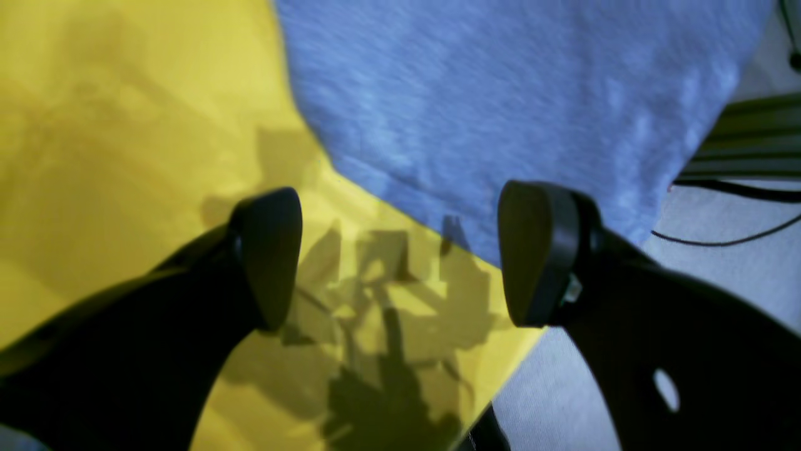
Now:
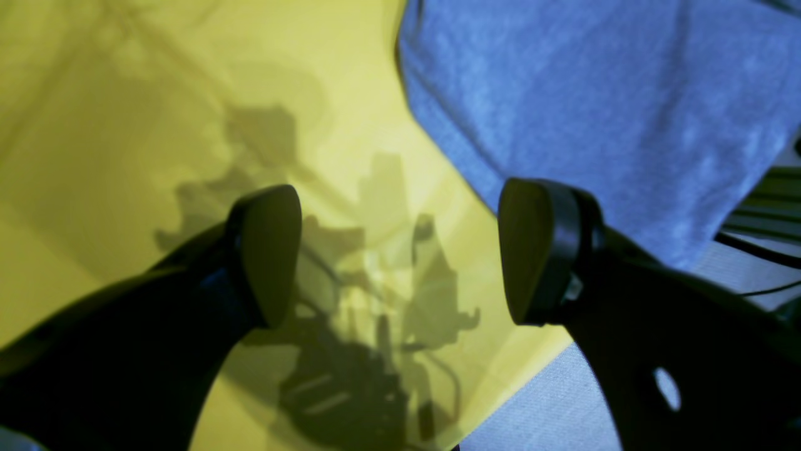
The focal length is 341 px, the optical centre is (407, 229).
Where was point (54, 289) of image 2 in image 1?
hidden
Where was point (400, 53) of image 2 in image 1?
[293, 90]
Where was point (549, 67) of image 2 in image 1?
[446, 68]
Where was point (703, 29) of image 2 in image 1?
out of view
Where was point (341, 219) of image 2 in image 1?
hidden
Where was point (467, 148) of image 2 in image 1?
[382, 166]
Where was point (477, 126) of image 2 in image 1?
[385, 145]
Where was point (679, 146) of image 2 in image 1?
[607, 114]
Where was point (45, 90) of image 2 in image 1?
out of view
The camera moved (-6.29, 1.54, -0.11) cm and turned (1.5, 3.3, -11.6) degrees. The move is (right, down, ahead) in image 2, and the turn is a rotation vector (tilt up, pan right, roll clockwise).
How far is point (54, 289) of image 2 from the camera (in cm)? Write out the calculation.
In image 1: hidden, so can't triangulate
Estimated depth ≈ 22.5 cm
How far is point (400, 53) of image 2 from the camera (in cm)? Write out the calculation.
In image 1: (293, 90)
Lens distortion: small
With the camera's turn undone = (293, 90) rotated by (-1.5, -3.3, 11.6) degrees = (302, 76)
Disparity in x = 302 - 400 = -98 px
Pixels from centre = 302 - 407 = -105 px
Depth = (focal length · move right - pixels from centre · move ahead) / disparity = (341 · (-6.29) - (-105) · (-0.11)) / (-98) = (-2144.89 - 11.55) / (-98) = -2156.44 / (-98) = 22.0 cm
